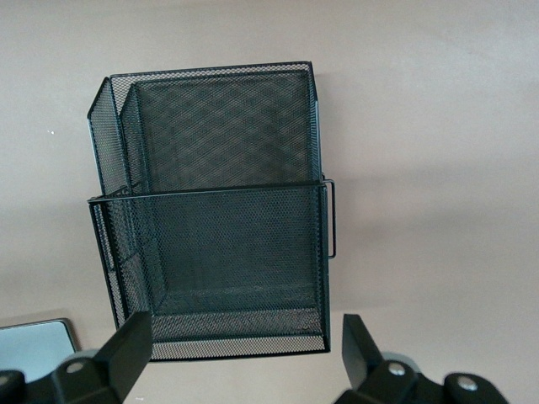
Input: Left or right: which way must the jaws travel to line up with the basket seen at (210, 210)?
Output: left
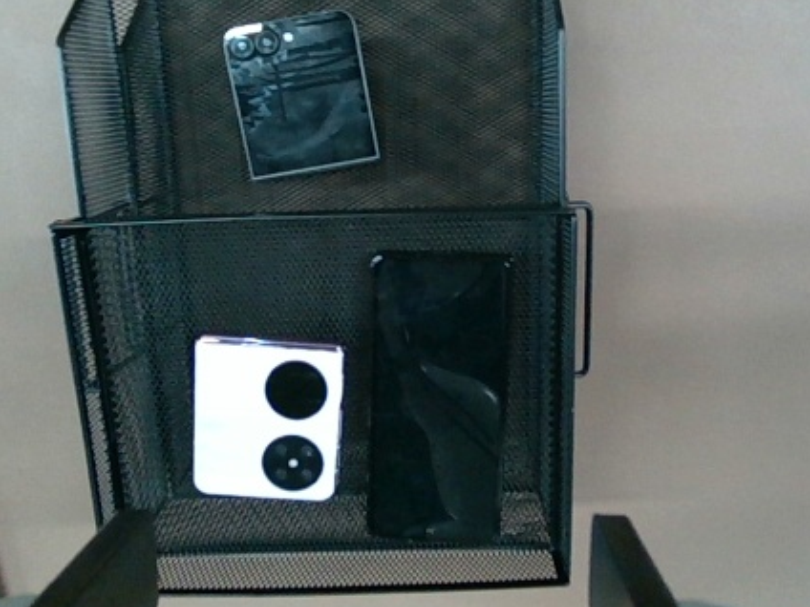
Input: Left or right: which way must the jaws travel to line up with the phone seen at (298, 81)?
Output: left
